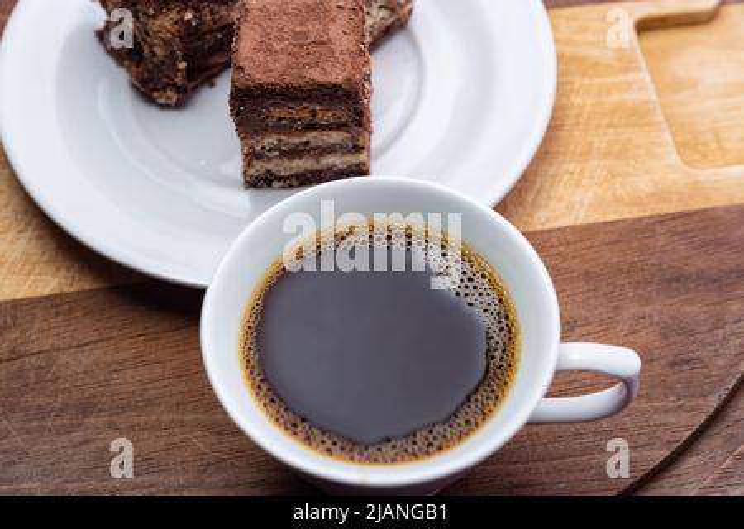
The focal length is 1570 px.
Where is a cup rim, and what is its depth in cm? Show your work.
Position in the image: (352, 468)
Edges: (200, 336), (554, 369)
Size in pixels = sqrt((554 - 200)^2 + (369 - 336)^2) = 356 px
Physical size: about 8.3 cm
Distance = focal length * physical size / size in pixels = 1570 * 8.3 / 356 = 36.6 cm
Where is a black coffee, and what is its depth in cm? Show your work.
Position in the image: (381, 352)
Edges: (242, 352), (516, 349)
Size in pixels = sqrt((516 - 242)^2 + (352 - 349)^2) = 274 px
Physical size: about 7.0 cm
Distance = focal length * physical size / size in pixels = 1570 * 7.0 / 274 = 40.1 cm
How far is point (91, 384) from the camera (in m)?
0.442
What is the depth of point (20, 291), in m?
0.461
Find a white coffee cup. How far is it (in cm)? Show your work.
Position in the image: (516, 283)
Edges: (205, 306), (639, 372)
Size in pixels = sqrt((639 - 205)^2 + (372 - 306)^2) = 439 px
Physical size: about 10.9 cm
Distance = focal length * physical size / size in pixels = 1570 * 10.9 / 439 = 39.0 cm
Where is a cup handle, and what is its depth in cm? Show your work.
Position in the image: (599, 400)
Edges: (531, 422), (637, 354)
Size in pixels = sqrt((637 - 531)^2 + (422 - 354)^2) = 126 px
Physical size: about 3.1 cm
Distance = focal length * physical size / size in pixels = 1570 * 3.1 / 126 = 38.6 cm
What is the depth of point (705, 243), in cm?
46.4
